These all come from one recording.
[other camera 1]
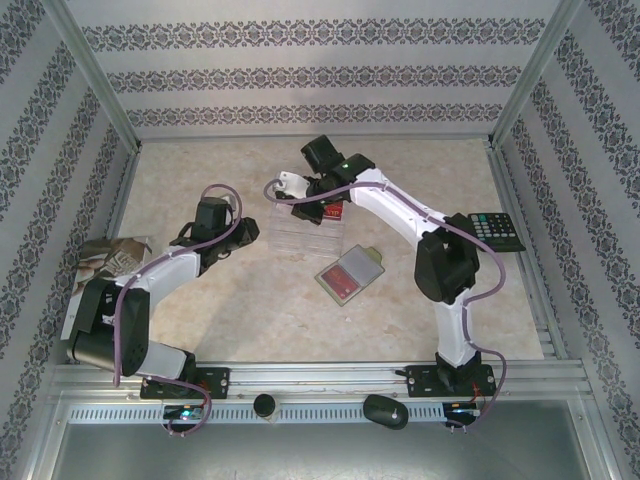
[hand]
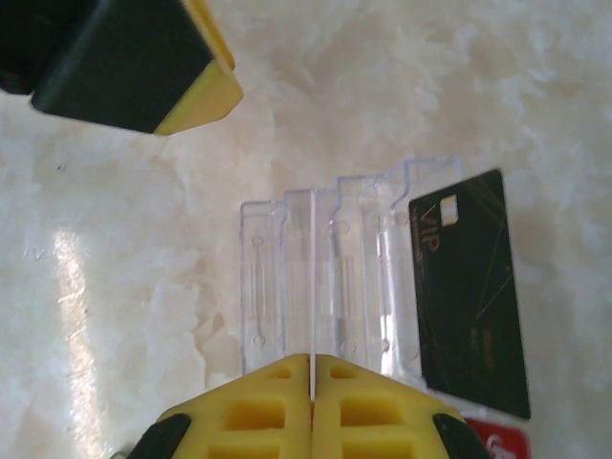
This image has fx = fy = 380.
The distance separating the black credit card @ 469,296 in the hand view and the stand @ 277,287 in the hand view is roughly 12.5 cm.
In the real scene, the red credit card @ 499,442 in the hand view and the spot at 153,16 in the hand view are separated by 17.6 cm, point to point.
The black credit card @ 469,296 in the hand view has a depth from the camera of 14.2 cm.
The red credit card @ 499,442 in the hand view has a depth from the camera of 13.2 cm.
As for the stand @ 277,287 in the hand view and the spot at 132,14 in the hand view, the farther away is the stand @ 277,287 in the hand view.
